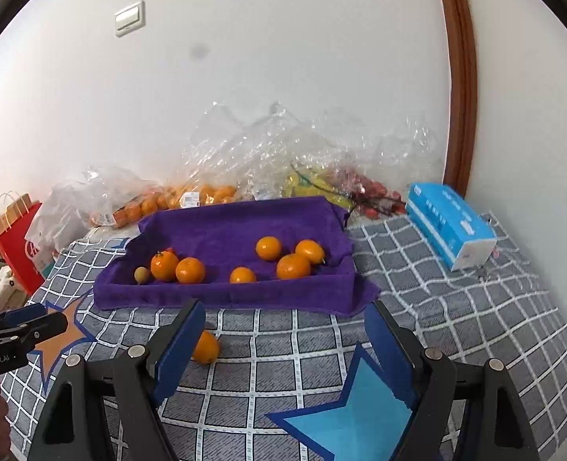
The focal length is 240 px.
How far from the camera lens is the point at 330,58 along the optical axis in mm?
422

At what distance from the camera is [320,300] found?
0.258 metres

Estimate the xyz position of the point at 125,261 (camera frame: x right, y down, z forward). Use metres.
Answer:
(-0.240, 0.045, 0.309)

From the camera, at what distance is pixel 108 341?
0.730 feet

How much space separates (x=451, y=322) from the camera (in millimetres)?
201

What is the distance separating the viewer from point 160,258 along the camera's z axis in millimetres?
304

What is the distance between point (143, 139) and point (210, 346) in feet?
1.733

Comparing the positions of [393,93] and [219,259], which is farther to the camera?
[393,93]

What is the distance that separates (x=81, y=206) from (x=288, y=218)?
425 mm

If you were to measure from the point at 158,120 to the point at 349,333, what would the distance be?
57.7 cm

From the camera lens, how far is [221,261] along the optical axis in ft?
1.139

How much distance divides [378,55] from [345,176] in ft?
1.026

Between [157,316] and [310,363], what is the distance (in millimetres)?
193

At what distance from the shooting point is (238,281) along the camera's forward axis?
275 mm

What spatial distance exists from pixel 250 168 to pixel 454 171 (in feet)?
1.710

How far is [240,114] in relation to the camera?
1.597 feet

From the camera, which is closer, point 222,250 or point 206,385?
point 206,385

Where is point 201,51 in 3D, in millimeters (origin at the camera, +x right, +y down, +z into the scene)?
(-179, -395, 405)

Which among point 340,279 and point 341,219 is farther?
point 341,219

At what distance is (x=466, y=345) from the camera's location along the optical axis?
17.8cm

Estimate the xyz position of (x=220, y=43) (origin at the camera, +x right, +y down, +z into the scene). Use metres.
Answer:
(-0.137, -0.407, 0.399)

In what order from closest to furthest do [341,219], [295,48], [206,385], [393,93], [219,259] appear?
[206,385], [219,259], [341,219], [295,48], [393,93]

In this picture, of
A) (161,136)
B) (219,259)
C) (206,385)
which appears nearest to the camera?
(206,385)
